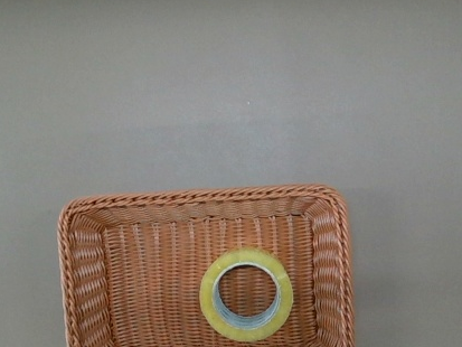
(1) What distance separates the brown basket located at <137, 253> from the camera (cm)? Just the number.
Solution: 56.7
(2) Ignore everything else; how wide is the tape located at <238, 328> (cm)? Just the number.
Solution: 11.1
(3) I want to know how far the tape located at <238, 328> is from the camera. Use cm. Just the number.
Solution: 51.7
